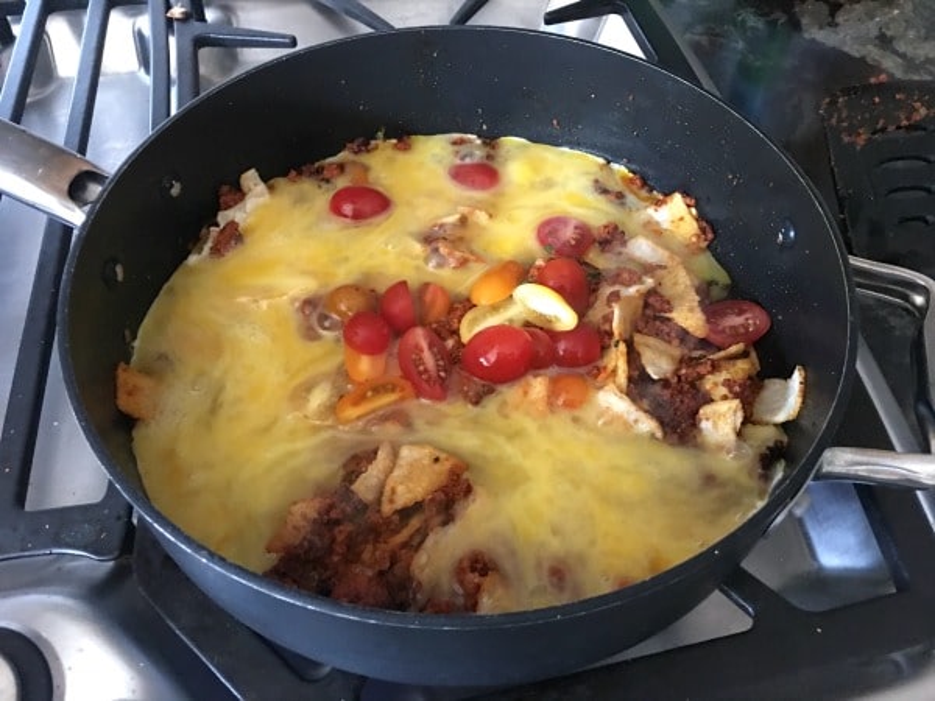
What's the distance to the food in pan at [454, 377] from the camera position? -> I'd estimate 0.562 m.
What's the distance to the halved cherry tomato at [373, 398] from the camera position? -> I'd estimate 0.549 m.
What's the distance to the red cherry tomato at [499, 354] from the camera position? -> I'd estimate 0.551 m.
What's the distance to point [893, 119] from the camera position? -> I'd estimate 0.652 m.
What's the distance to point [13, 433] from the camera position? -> I'd estimate 0.532 m.
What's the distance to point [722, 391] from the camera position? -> I'd estimate 0.561 m.
